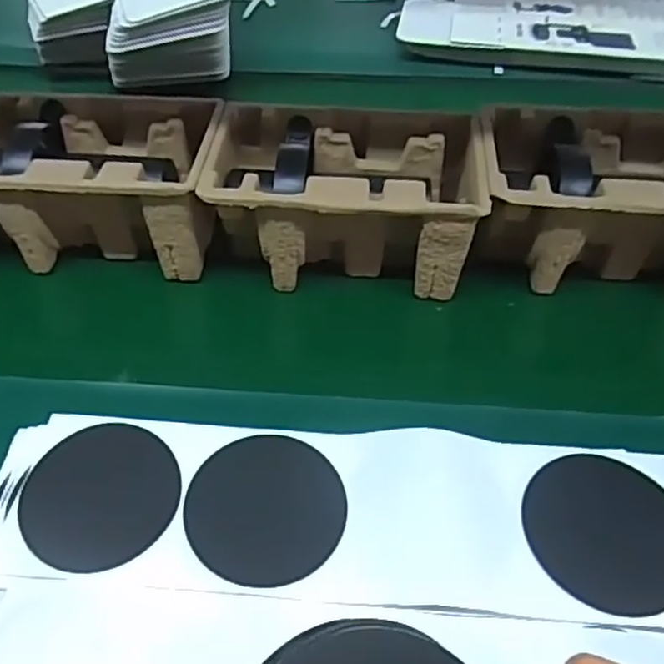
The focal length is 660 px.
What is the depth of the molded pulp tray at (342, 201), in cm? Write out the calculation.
Edge pixels: (195, 191), (491, 210)
Physical span: about 26.1 cm
Span in pixels = sqrt((491 - 195)^2 + (210 - 191)^2) = 297 px
Distance = focal length * physical span / span in pixels = 660 * 26.1 / 297 = 58.0 cm
